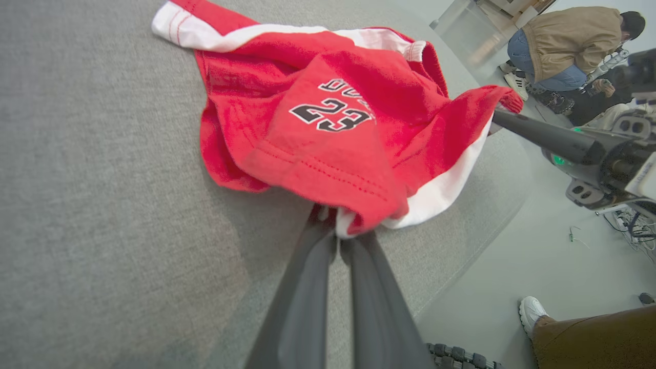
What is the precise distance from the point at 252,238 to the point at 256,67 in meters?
0.12

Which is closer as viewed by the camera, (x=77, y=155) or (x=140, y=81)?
(x=77, y=155)

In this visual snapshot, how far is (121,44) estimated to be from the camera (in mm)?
150

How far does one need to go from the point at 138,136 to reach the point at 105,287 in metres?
0.08

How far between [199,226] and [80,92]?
95 millimetres

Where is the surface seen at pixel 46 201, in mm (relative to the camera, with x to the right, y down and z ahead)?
(-122, 11, 103)

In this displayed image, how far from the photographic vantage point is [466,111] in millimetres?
194

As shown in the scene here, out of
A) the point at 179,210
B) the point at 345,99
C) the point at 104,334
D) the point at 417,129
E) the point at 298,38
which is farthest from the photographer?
the point at 417,129

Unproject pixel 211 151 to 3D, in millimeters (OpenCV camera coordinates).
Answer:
(-68, -15, 147)

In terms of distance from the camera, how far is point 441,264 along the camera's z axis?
0.24 m

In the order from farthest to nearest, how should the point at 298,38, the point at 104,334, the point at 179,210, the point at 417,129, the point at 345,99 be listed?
1. the point at 417,129
2. the point at 298,38
3. the point at 345,99
4. the point at 179,210
5. the point at 104,334

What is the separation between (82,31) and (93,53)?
1.9cm

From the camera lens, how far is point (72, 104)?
122mm

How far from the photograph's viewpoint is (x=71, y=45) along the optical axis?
134 mm

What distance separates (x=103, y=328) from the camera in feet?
0.32

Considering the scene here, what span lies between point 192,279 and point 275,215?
5.6 cm

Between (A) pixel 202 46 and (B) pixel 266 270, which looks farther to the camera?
(A) pixel 202 46

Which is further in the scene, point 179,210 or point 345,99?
point 345,99

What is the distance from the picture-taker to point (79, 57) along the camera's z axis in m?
0.13

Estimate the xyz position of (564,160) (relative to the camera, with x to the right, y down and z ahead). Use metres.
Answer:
(0.186, -0.013, 0.188)

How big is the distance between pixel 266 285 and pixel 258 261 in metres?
0.01

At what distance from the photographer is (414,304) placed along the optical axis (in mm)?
210

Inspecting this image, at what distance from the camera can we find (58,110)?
11.8 cm
